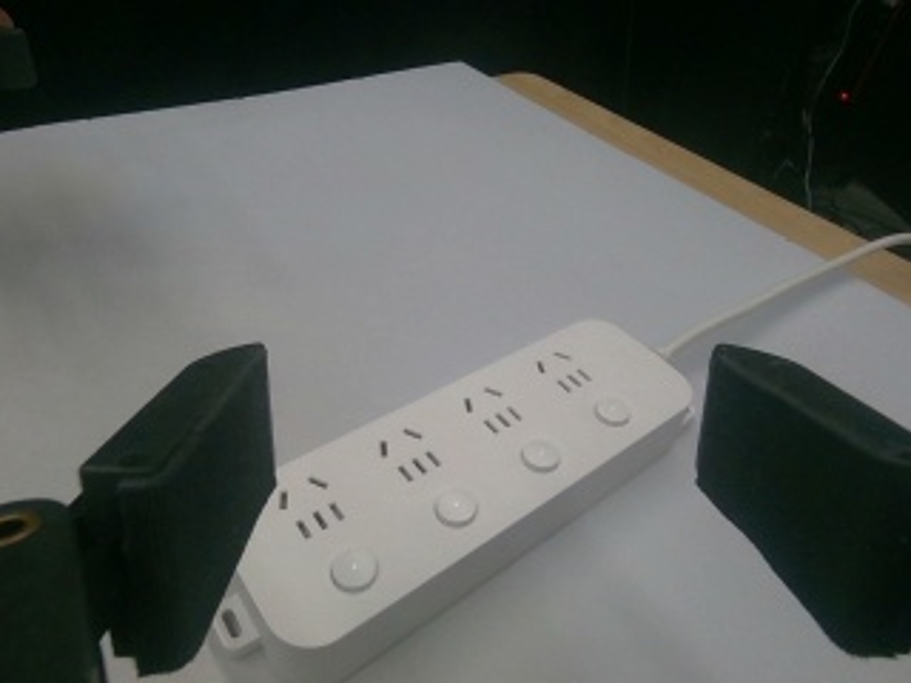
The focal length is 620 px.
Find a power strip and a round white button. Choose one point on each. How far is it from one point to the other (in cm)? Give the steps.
Power strip: at (414, 505), depth ≈ 22.0 cm
Round white button: at (539, 453), depth ≈ 24.0 cm
Difference across the image ≈ 5.0 cm
Depth difference = 24.0 - 22.0 = 2.0 cm
Straight-line distance = √(difference across the image² + depth difference²) = √(5.0² + 2.0²) = 5.4 cm
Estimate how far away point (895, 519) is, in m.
0.065
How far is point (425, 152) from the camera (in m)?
0.510
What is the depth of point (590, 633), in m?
0.221
